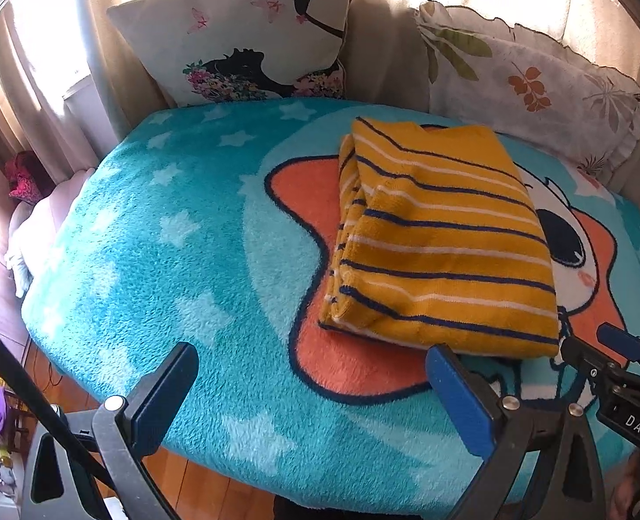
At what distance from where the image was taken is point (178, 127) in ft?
1.277

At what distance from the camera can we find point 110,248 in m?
0.264

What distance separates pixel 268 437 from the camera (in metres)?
0.165

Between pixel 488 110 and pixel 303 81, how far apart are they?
0.997 ft

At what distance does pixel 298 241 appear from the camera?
0.832 feet

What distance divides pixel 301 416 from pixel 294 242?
154 millimetres

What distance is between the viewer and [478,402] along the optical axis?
0.213 feet

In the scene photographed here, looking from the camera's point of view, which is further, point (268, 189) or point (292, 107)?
point (292, 107)

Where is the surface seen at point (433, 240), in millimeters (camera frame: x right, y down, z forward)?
(86, -15, 191)

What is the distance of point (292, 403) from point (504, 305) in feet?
0.564

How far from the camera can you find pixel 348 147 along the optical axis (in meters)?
0.299

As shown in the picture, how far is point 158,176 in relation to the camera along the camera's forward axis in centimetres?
32.4

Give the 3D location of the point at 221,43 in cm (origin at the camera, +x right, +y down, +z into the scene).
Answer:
(-13.2, -30.0, 26.3)

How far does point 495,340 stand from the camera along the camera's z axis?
0.155 meters

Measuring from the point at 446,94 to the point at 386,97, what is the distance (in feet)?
0.374

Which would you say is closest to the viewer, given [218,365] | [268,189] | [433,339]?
[433,339]

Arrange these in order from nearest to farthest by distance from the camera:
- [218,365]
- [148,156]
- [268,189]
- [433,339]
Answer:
1. [433,339]
2. [218,365]
3. [268,189]
4. [148,156]

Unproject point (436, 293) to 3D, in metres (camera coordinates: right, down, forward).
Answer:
(0.084, 0.023, 0.180)

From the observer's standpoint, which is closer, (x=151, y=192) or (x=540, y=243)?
(x=540, y=243)

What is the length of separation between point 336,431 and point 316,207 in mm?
209

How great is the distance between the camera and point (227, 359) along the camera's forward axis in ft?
0.652

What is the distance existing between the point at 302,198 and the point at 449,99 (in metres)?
0.315

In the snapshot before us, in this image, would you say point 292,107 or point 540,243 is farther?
point 292,107
